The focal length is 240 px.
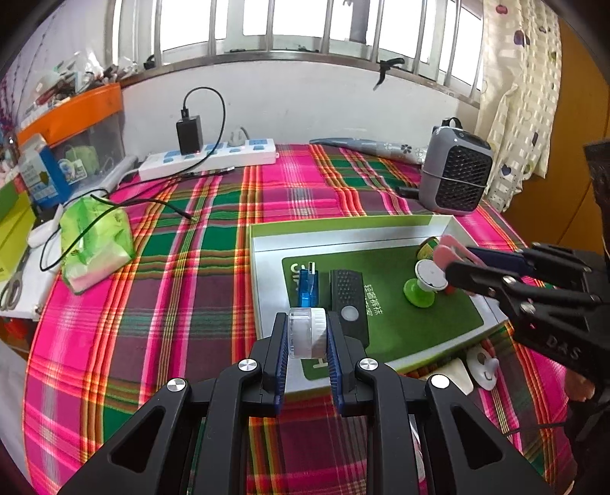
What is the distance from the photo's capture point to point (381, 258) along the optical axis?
23.1 cm

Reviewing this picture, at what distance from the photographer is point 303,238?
0.739ft

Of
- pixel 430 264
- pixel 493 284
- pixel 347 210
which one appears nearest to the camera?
pixel 493 284

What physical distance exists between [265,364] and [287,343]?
0.026m

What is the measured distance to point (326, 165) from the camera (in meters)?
0.389

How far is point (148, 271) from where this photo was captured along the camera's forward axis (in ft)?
0.657

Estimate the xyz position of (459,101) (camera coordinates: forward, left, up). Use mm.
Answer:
(519, -518, 523)

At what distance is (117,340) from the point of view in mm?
146

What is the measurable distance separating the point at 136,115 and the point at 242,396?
2.187 ft

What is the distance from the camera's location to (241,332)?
169mm

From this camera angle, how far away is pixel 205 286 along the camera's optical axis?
0.640 ft

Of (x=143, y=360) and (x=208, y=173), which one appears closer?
(x=143, y=360)

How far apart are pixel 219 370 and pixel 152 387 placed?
0.186ft

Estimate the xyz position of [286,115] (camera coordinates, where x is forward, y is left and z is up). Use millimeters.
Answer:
(512, 44, 362)

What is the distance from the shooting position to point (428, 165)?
0.887ft

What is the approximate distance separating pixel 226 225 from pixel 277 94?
1.389 ft

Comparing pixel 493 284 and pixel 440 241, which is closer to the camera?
pixel 493 284

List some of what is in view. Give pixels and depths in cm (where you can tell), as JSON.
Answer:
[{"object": "white lid", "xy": [319, 333], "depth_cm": 10.9}, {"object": "open green-lined box", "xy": [267, 244], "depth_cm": 22.1}, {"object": "green tissue pack", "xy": [95, 240]}, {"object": "grey mini heater", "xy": [453, 171], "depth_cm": 25.4}, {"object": "white power strip", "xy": [211, 161], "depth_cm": 34.7}, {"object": "black remote-like block", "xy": [348, 301], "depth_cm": 16.7}]
